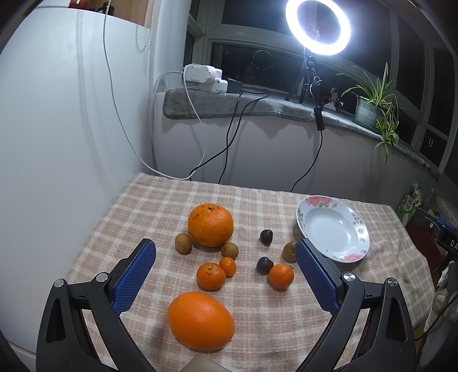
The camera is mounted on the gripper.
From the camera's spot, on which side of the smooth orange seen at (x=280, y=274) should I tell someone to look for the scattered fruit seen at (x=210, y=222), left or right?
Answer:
left
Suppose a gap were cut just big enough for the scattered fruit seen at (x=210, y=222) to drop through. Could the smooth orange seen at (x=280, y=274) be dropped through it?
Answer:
yes
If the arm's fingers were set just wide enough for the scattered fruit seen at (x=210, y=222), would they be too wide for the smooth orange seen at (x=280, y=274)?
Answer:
yes
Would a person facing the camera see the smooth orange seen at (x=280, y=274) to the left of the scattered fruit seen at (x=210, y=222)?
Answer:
yes
